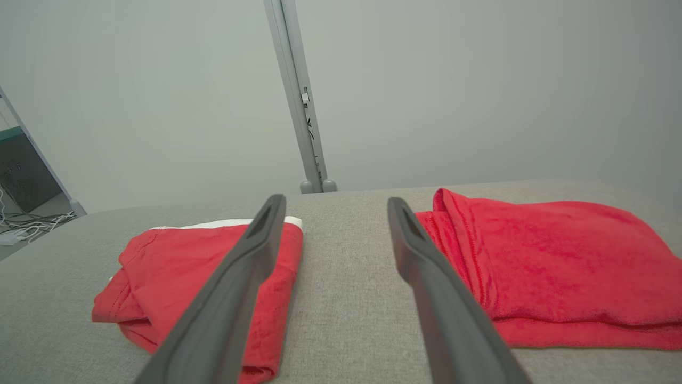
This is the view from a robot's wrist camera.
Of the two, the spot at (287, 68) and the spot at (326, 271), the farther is the spot at (287, 68).
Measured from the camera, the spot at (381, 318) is 0.216 m away.
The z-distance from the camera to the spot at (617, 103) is 0.543 m.
